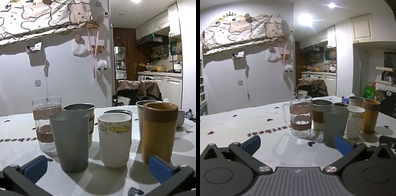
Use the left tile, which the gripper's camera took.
What's the actual width across the white paper cup seen at (114, 139)?
A) 0.125 m
B) 0.029 m
C) 0.061 m
C
distance camera the bamboo cup seen at (159, 133)
A) 0.283 m
B) 0.528 m
A
The bamboo cup seen at (159, 133) from the grey tumbler seen at (71, 141), distance?
A) 0.309 m
B) 0.085 m
C) 0.045 m
D) 0.162 m
D
how long is the white paper cup seen at (114, 139)
A) 0.056 m
B) 0.118 m
C) 0.249 m
D) 0.027 m
B
